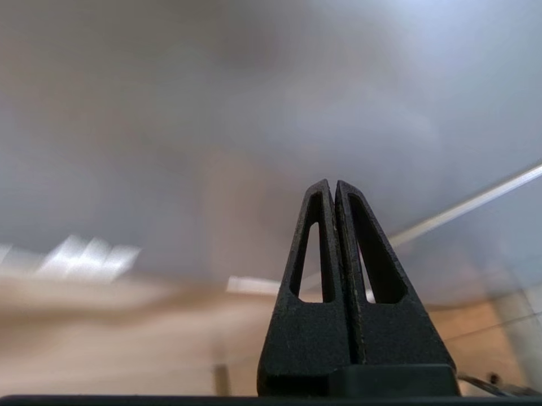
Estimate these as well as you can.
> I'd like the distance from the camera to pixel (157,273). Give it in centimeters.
33.5 centimeters
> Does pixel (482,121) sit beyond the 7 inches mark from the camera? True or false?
True
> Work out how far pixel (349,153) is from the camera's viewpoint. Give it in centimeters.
22.9 centimeters
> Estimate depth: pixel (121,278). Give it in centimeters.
33.0 centimeters
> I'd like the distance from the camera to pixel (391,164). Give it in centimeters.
25.0 centimeters
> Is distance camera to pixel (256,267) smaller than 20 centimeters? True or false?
False
